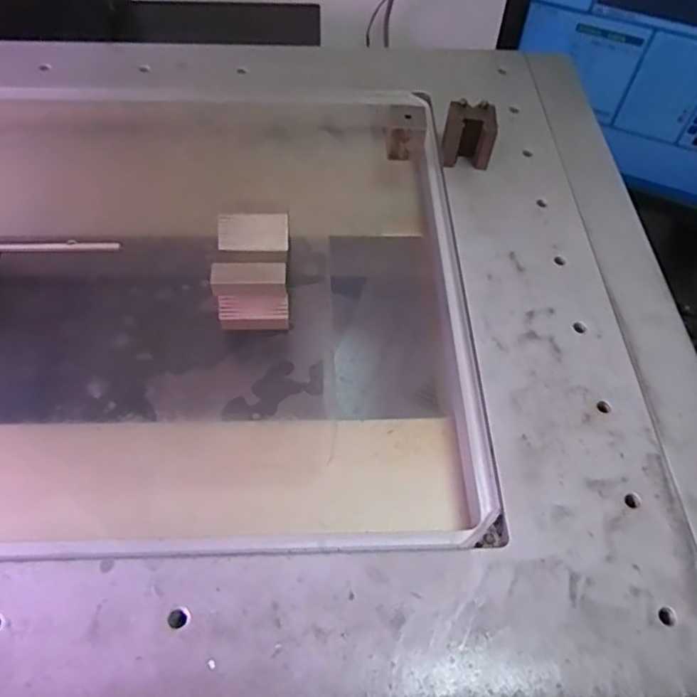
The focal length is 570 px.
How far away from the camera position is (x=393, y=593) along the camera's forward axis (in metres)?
0.246

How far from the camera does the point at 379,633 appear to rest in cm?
23.9

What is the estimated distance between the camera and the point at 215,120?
1.351 ft

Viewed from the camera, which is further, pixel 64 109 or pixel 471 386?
pixel 64 109

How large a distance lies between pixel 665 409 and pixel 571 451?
2.37 inches

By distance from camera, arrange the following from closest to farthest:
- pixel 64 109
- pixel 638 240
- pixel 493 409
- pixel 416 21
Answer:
pixel 493 409
pixel 638 240
pixel 64 109
pixel 416 21

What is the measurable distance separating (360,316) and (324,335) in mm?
249

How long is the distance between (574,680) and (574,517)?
6.8cm

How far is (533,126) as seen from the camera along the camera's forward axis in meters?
0.424

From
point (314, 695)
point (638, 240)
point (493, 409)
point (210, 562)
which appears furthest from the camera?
point (638, 240)

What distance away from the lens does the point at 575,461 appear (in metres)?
0.282

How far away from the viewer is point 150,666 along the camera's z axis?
0.228 meters

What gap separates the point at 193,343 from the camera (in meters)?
0.309

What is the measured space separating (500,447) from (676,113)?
0.387 m

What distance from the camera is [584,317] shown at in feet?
1.079

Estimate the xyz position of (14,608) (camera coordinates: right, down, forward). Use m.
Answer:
(-0.138, 0.107, 0.236)

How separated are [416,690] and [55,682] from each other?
0.142 m

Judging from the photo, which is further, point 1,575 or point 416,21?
point 416,21

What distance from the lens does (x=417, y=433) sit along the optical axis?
1.057 ft

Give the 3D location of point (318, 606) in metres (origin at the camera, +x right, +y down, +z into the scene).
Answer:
(-0.013, 0.109, 0.242)

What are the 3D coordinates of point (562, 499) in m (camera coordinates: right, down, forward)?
(0.102, 0.072, 0.271)

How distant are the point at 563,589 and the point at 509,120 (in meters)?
0.322

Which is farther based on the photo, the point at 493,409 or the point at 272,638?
the point at 493,409
